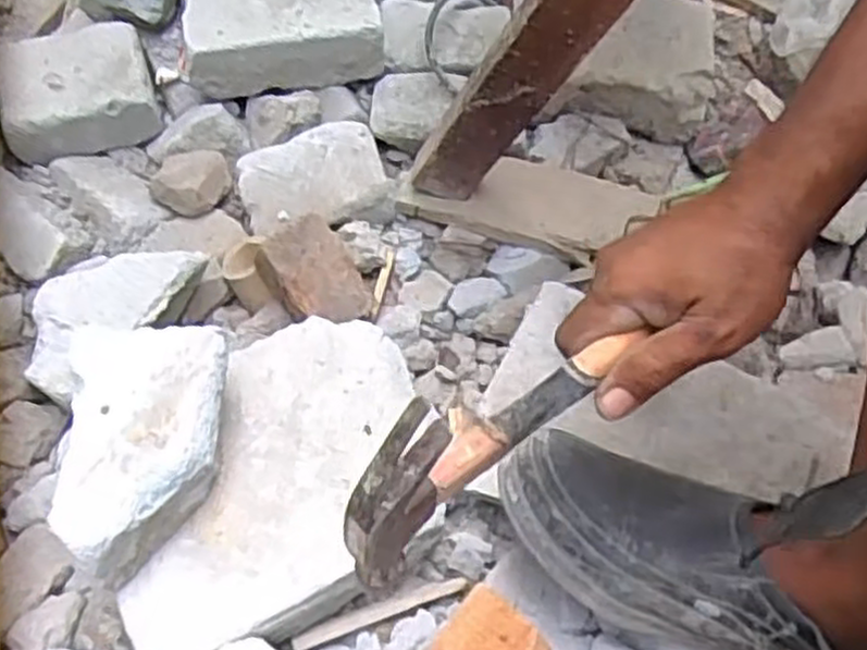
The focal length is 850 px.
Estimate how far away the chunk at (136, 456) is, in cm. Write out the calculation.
Edge pixels: (153, 329), (115, 588)
Physical span ≈ 17.6 cm
Span in pixels = √((153 - 115)² + (588 - 329)²) = 262 px
Distance = focal length · physical span / span in pixels = 850 · 17.6 / 262 = 57.1 cm
